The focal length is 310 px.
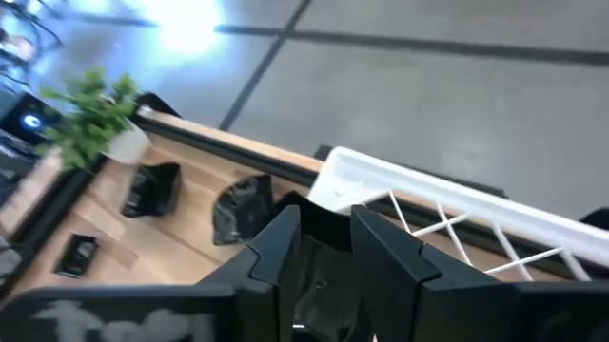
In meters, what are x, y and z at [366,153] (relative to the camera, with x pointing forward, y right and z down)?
(1.345, 0.277, -0.067)

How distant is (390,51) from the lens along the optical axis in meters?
1.58

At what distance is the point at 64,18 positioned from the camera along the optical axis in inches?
130.43

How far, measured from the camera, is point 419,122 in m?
1.33

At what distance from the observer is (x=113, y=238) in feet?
1.58

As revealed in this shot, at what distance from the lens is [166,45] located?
2.35 metres

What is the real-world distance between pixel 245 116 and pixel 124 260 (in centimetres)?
131.7

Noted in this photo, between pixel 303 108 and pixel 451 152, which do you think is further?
pixel 303 108

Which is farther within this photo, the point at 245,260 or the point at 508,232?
the point at 508,232

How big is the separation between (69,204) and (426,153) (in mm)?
1165

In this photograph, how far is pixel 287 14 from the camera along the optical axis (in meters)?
2.03

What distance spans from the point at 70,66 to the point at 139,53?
840 mm

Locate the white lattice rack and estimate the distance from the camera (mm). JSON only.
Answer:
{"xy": [447, 203], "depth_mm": 202}

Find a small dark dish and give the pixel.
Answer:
(319, 286)

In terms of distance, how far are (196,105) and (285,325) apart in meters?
1.97

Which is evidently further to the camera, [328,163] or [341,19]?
[341,19]

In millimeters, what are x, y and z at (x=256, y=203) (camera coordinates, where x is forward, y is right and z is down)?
(390, -58, 44)

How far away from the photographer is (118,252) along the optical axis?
46.6 centimetres

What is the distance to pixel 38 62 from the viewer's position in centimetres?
300.5
